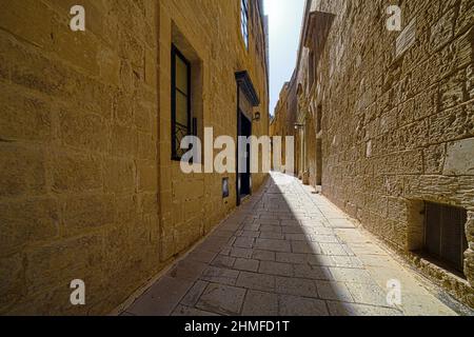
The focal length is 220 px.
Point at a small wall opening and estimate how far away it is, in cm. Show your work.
Pixel: (438, 234)
Edge pixels: (417, 201), (465, 277)
Size in pixels = sqrt((465 - 417)^2 + (277 - 201)^2) = 90 px
True size ≈ 70.1 cm
Distance = focal length * true size / size in pixels = 220 * 70.1 / 90 = 171.4 cm
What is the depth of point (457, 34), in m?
1.490
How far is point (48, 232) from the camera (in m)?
1.150
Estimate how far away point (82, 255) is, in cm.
127.4
